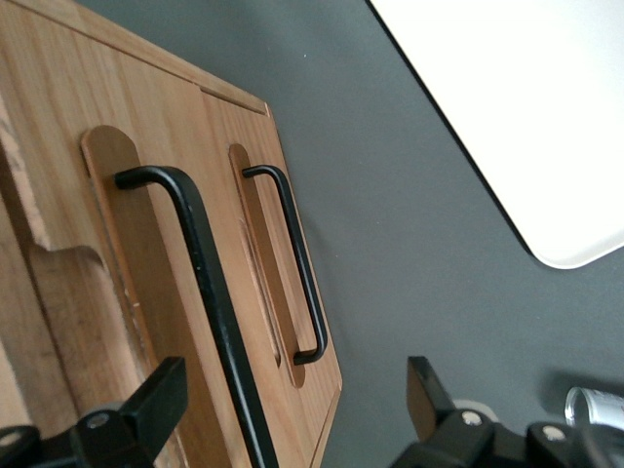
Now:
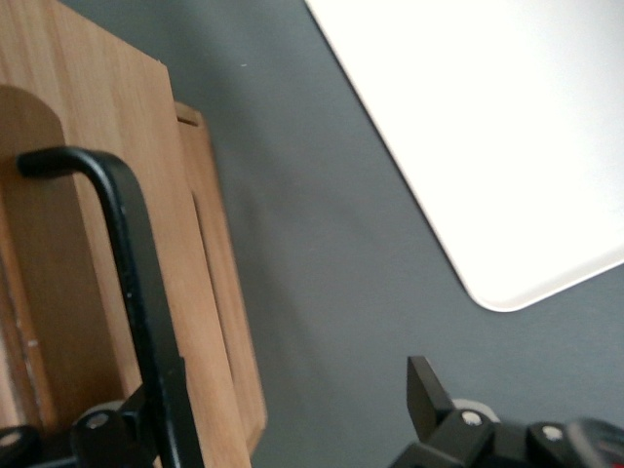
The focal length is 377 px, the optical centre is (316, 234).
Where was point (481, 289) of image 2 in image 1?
[542, 248]
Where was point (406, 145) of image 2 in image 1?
[464, 117]
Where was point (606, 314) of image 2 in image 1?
out of view
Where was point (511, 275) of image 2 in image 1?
[572, 234]
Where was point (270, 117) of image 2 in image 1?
[332, 101]
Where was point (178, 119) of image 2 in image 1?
[252, 109]
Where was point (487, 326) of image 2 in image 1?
[549, 283]
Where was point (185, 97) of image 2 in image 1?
[250, 88]
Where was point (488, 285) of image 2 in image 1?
[550, 244]
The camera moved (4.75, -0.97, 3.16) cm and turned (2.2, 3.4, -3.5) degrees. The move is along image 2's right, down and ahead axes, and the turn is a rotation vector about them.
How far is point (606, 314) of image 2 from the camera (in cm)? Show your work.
Match in image 1: out of view, so can't triangulate
Depth ≈ 34.5 cm
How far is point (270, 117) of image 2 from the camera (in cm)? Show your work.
Match in image 1: (332, 101)
Lens distortion: small
Without the rotation = (332, 101) rotated by (-2.2, -3.4, 3.5) degrees = (317, 118)
Disparity in x = 317 - 270 = 47 px
Pixels from centre = 317 - 316 = 1 px
Depth = (focal length × move right - pixels from centre × move ahead) / disparity = (377 × 4.75 - 1 × 3.16) / 47 = (1790.75 - 3.16) / 47 = 1787.59 / 47 = 38.0 cm
